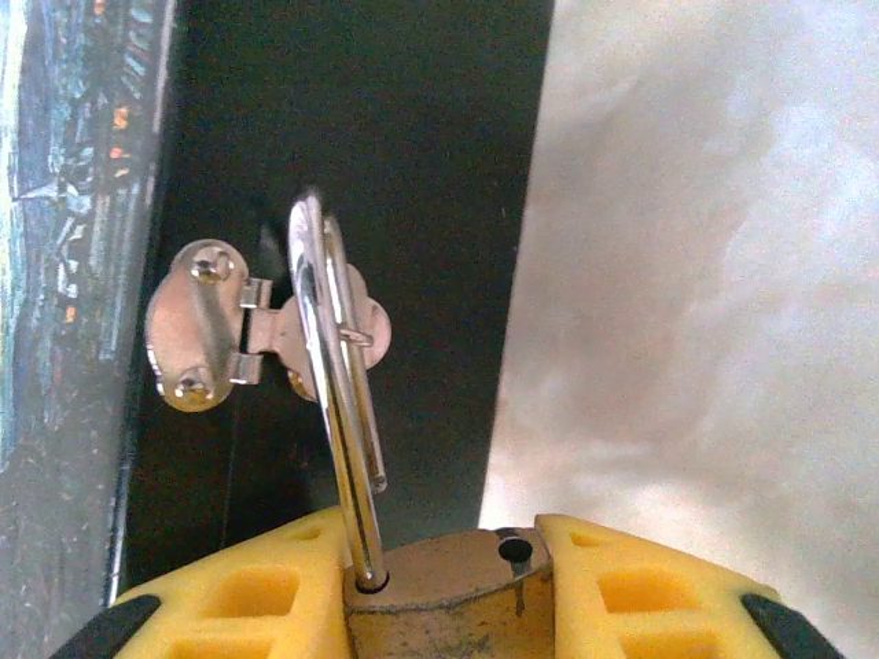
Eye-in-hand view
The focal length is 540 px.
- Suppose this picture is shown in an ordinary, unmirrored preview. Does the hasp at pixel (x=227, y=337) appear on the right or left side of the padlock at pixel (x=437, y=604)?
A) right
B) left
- B)
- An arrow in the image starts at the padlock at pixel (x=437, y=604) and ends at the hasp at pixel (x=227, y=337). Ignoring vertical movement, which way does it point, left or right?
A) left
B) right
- A)
